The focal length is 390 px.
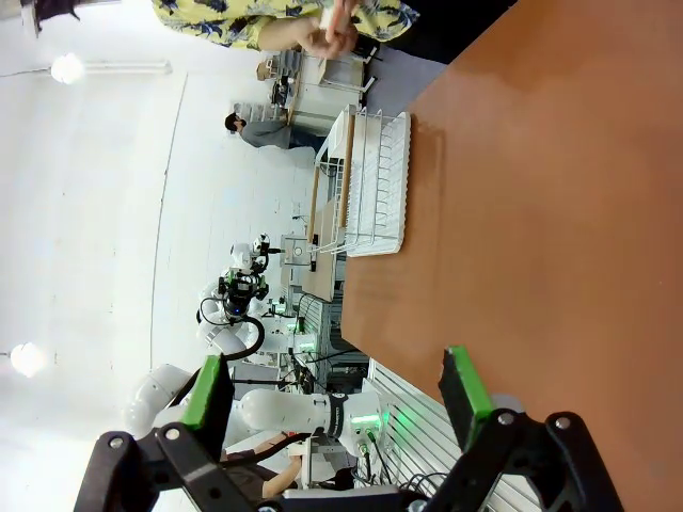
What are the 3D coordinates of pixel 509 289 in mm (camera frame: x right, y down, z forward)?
(208, 33, 448)

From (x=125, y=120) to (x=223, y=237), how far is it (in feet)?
8.396

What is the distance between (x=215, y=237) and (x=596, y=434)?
19.014 feet

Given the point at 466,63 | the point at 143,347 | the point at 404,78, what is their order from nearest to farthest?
the point at 466,63
the point at 404,78
the point at 143,347

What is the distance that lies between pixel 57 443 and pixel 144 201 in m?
4.304

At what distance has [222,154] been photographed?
5.616 metres

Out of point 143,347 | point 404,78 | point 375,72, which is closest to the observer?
point 404,78

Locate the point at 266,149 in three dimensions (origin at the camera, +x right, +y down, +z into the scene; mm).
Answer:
(-1187, -1774, 5790)

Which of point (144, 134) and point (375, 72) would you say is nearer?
point (375, 72)

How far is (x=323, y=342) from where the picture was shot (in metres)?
2.103

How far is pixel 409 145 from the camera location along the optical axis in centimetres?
79.7

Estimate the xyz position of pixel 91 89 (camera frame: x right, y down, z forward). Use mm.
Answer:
(-4140, -2876, 4951)

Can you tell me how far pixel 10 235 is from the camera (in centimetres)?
454.6

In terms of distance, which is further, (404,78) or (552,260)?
(404,78)

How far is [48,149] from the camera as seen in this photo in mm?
4788

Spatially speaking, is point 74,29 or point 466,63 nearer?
point 466,63

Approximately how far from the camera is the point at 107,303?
5141 mm

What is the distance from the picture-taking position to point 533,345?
1.291 feet

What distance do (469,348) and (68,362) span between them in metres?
6.499

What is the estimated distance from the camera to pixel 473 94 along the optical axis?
1.804 feet

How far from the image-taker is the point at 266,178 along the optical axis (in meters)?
5.811

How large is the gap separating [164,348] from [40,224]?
2.914m

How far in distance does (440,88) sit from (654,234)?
20.77 inches
